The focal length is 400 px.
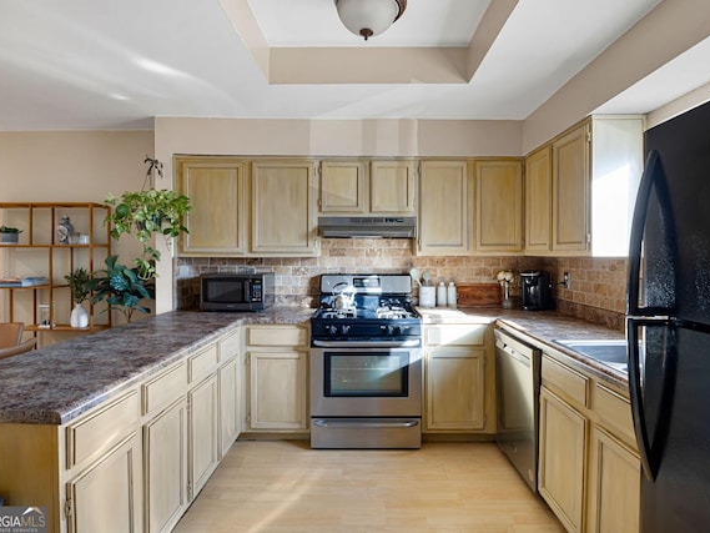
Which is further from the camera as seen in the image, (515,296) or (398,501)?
(515,296)

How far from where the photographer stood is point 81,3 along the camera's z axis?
1.75 metres

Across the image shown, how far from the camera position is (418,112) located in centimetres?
304

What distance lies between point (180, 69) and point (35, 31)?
65cm

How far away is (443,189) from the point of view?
3214 mm

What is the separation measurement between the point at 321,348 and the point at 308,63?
1886 mm

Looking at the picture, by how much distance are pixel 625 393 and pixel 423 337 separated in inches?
61.7

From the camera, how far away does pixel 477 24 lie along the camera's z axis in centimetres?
225

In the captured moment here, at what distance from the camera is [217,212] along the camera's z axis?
10.6 ft

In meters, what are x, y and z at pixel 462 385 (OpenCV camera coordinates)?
(0.78, 0.86, 2.91)

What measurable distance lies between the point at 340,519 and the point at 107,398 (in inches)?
53.6

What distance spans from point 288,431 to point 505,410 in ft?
5.05

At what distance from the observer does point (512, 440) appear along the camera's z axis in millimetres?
2569

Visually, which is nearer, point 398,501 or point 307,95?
point 398,501

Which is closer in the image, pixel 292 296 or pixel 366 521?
pixel 366 521

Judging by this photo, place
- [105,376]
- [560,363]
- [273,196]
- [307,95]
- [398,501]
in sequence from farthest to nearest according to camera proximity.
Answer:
[273,196]
[307,95]
[398,501]
[560,363]
[105,376]

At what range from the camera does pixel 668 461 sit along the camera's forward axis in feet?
3.31

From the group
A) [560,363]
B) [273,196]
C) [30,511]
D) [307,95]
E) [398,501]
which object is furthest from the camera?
[273,196]

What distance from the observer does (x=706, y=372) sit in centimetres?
89

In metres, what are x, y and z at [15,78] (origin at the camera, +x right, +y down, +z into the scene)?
(-2.03, -1.13, 2.48)

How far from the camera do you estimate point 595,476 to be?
64.7 inches

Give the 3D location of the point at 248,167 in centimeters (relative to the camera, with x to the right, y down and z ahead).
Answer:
(-84, -78, 323)

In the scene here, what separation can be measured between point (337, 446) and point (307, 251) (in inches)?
57.6
